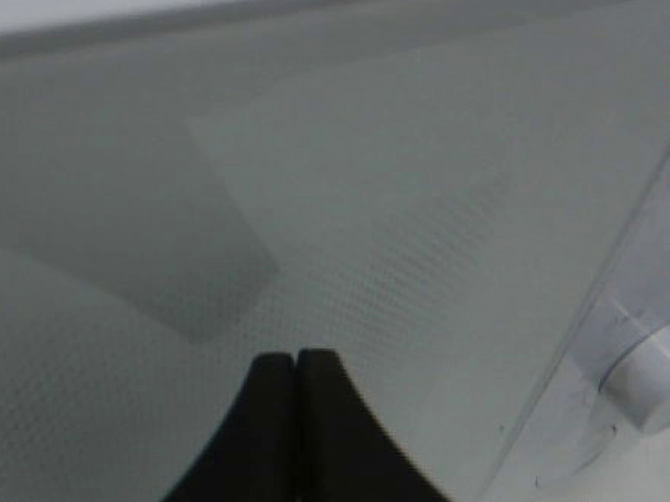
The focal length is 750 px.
Query: which is deeper the surface at 430,29 or the surface at 617,127
Result: the surface at 617,127
Query: Any idea how far the surface at 555,43 is from the surface at 299,66 in inches? Round it.
Result: 2 inches
Query: please estimate depth for the surface at 555,43
Measure in inches. Round it.
Result: 5 inches
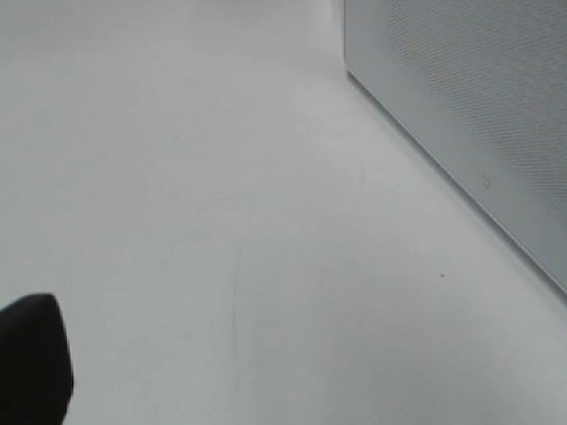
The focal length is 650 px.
Query: which is deeper the surface at 36,68 or the surface at 528,92
Result: the surface at 36,68
Query: Any idea how far the surface at 36,68 is from the surface at 335,196 in inches? Round it.
Result: 12 inches
Query: please estimate depth for the surface at 5,365
Measure in inches. Round it.
Result: 4 inches
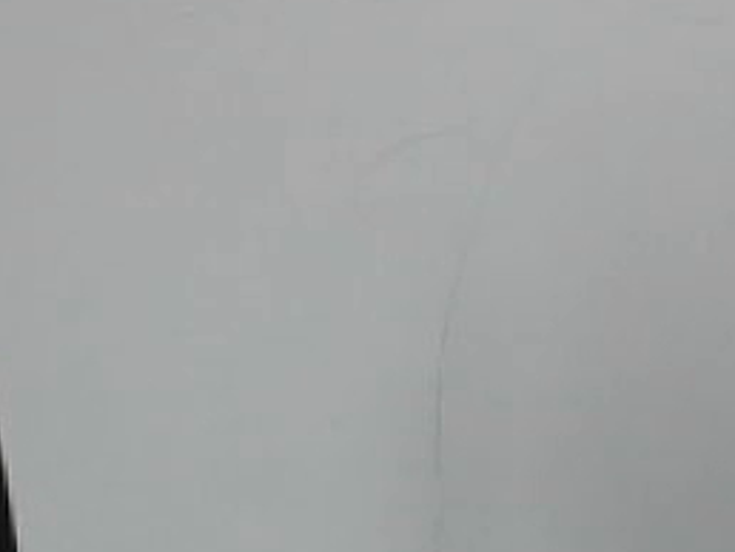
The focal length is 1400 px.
Query: Any idea how far the surface at 112,268 is from the surface at 66,476 in inches? Round it.
Result: 3 inches
Query: please estimate depth for the surface at 66,476
Measure in inches. Round it.
Result: 17 inches
